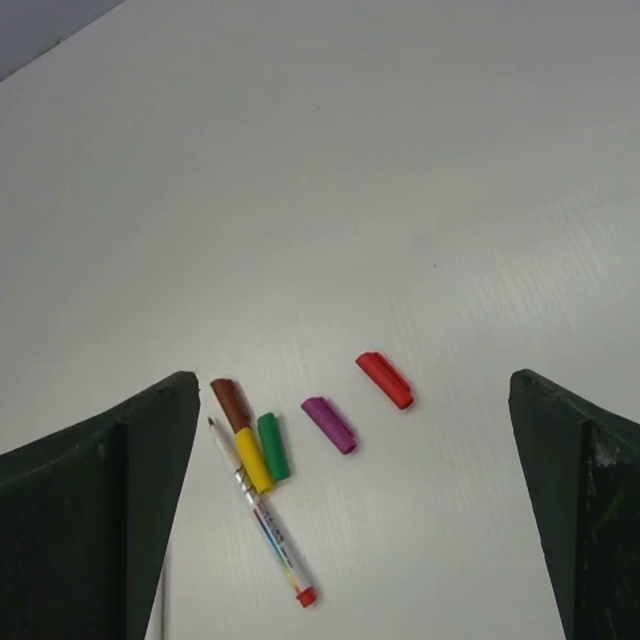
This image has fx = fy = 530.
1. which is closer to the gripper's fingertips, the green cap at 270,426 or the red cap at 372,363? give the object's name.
red cap
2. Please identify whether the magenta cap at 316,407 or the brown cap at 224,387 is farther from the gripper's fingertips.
brown cap
